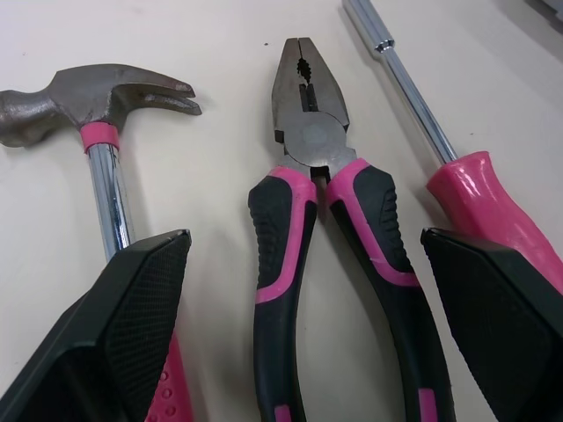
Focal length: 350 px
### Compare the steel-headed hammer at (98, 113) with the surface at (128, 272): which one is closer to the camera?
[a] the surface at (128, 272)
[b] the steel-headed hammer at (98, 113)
a

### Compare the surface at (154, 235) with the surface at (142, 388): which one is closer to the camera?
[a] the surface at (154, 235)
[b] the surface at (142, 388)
b

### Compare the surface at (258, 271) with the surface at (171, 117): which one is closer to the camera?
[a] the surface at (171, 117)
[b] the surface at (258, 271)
b

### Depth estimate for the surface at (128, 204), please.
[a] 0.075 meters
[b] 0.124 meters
b

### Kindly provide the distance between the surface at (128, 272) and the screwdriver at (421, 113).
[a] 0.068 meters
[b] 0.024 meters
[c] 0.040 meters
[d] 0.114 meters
d

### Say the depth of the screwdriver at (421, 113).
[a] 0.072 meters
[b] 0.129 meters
b

